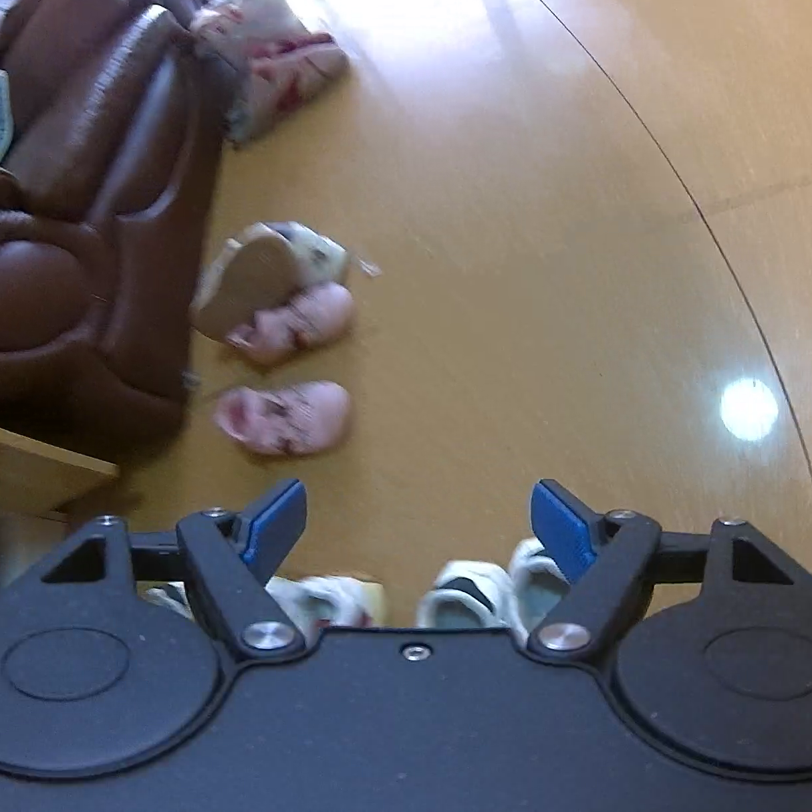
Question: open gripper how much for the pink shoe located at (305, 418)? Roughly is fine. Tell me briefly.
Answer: The physical width of the pink shoe located at (305, 418) comes out to 6 cm.

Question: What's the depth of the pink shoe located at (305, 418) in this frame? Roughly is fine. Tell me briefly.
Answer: The camera is separated from the pink shoe located at (305, 418) by 46 cm.

